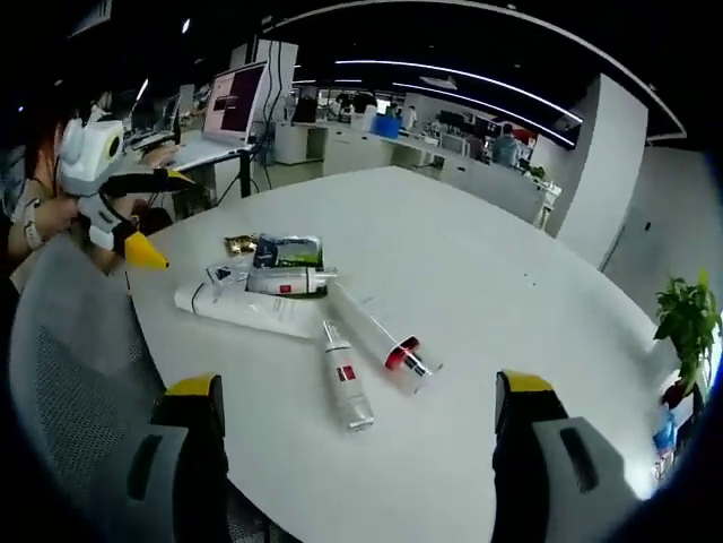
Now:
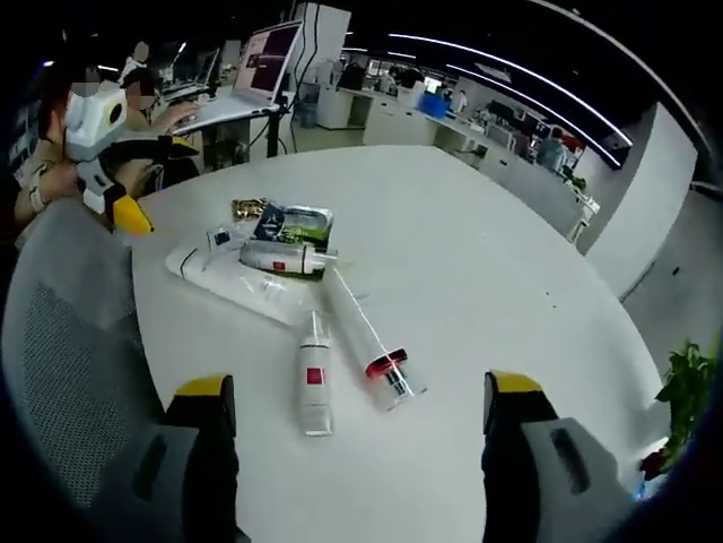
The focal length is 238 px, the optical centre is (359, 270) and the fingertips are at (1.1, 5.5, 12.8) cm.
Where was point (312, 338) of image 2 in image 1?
[333, 343]
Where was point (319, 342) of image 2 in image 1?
[341, 344]
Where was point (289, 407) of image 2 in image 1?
[325, 409]
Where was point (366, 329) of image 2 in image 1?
[376, 328]
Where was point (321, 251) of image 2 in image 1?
[320, 271]
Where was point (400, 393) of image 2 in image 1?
[421, 374]
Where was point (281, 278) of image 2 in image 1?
[290, 299]
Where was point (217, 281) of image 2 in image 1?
[230, 310]
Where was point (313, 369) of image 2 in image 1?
[343, 368]
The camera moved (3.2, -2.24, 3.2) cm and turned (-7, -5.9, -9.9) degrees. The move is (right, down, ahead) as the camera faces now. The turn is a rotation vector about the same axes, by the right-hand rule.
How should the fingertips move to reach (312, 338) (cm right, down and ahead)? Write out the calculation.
Match in image 1: (333, 343)
Lens distortion: small
Without the rotation = (333, 343) rotated by (7, 5.9, 9.9) degrees = (349, 309)
Disparity in x = 349 - 312 = 37 px
Pixels from centre = 349 - 359 = -10 px
Depth = (focal length * move right - pixels from centre * move ahead) / disparity = (238 * 3.2 - (-10) * 3.2) / 37 = (761.6 - (-32)) / 37 = 793.6 / 37 = 21.4 cm
Right of the camera: about -4.4 cm
Down from the camera: about 6.4 cm
Offset = (right, down, depth) - fingertips = (-4.4, 6.4, 21.4) - (1.1, 5.5, 12.8) = (-5.5, 0.9, 8.6) cm
Between the fingers? no
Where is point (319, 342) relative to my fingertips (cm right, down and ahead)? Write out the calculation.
Match in image 1: (341, 344)
Lens distortion: small
Without the rotation = (341, 344) rotated by (7, 5.9, 9.9) degrees = (356, 311)
Disparity in x = 356 - 319 = 37 px
Pixels from centre = 356 - 359 = -3 px
Depth = (focal length * move right - pixels from centre * move ahead) / disparity = (238 * 3.2 - (-3) * 3.2) / 37 = (761.6 - (-9.6)) / 37 = 771.2 / 37 = 20.8 cm
Right of the camera: about -3.7 cm
Down from the camera: about 6.5 cm
Offset = (right, down, depth) - fingertips = (-3.7, 6.5, 20.8) - (1.1, 5.5, 12.8) = (-4.8, 1.0, 8.0) cm
Between the fingers? no
